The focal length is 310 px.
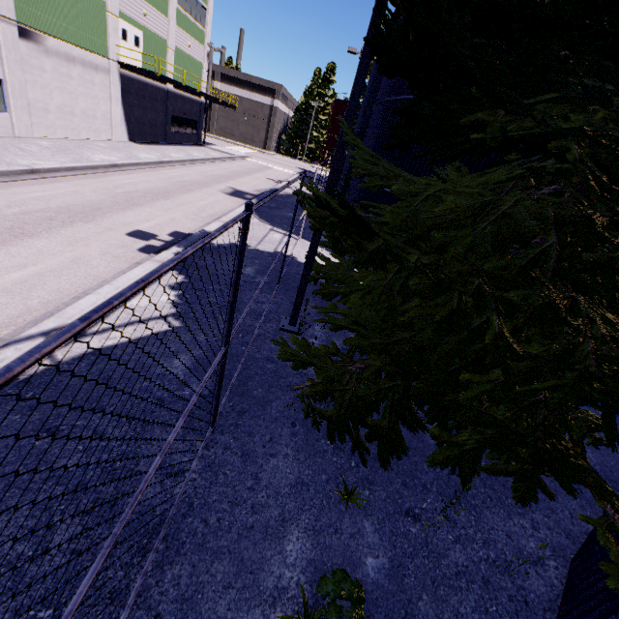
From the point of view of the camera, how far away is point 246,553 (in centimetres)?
321

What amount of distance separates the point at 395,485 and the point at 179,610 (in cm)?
286

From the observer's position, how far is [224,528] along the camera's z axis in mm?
3354

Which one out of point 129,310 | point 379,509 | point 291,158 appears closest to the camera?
point 379,509

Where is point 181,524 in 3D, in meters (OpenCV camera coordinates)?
(-1.36, 2.28, 3.28)

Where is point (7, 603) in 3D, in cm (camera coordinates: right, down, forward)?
(-245, 237, 250)

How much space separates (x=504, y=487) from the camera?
15.8ft

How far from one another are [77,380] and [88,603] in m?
2.99

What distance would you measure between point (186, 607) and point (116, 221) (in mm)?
10898

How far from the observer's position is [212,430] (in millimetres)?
4234

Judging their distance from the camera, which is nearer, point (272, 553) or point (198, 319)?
point (272, 553)

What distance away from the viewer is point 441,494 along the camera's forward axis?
4410 millimetres

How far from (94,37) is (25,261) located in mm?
21832

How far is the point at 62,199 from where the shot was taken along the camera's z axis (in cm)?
1078

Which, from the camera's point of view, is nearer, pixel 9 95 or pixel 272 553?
pixel 272 553

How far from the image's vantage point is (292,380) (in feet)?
18.6

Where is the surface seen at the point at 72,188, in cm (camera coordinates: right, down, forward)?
(-928, -475, 1210)

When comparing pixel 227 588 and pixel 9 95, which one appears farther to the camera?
pixel 9 95

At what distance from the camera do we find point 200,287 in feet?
26.8

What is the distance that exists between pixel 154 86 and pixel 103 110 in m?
7.14

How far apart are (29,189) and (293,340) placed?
1259 cm

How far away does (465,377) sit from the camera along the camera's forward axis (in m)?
3.37

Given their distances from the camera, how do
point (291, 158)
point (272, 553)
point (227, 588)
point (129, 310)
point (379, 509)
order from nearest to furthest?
point (227, 588) → point (272, 553) → point (379, 509) → point (129, 310) → point (291, 158)
